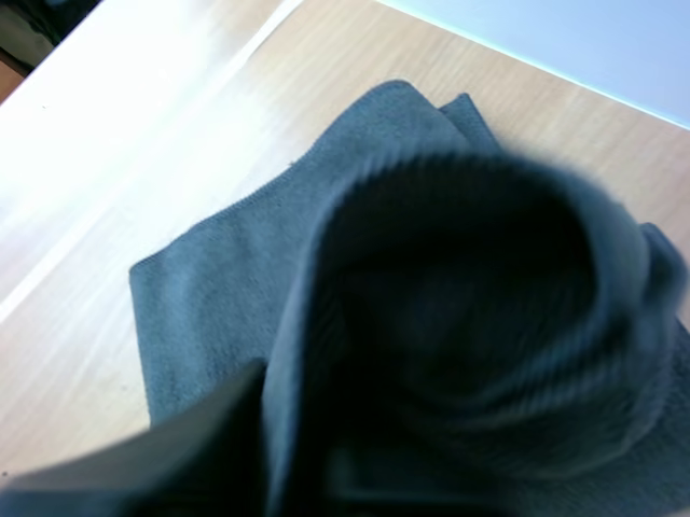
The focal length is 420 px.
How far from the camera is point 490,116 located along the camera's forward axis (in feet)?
0.68

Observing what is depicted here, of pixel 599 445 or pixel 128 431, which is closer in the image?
pixel 599 445

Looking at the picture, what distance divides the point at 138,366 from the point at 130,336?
0.02 m

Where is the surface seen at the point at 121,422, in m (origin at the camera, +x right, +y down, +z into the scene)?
(-0.122, 0.086, 0.221)

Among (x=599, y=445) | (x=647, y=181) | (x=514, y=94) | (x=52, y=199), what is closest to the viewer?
(x=599, y=445)

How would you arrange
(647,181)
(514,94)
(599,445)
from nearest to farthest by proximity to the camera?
(599,445)
(647,181)
(514,94)

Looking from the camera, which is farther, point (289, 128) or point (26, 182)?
point (26, 182)

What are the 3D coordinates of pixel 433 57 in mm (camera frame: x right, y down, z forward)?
(47, -115, 233)

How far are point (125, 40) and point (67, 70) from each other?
2.63 inches

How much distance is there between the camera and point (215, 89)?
290 mm

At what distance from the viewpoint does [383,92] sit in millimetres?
219

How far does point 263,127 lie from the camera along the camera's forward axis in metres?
0.26

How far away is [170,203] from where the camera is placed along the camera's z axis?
26.6 cm

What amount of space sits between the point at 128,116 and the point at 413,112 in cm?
23.1

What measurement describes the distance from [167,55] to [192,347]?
250mm

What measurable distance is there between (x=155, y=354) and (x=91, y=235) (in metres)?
0.13

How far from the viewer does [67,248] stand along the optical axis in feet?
0.94

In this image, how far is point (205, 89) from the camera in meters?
0.29

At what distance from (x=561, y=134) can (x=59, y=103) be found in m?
0.39

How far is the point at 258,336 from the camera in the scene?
0.19 meters

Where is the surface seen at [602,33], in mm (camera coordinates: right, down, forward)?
(119, -108, 195)

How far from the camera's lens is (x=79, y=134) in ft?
1.08
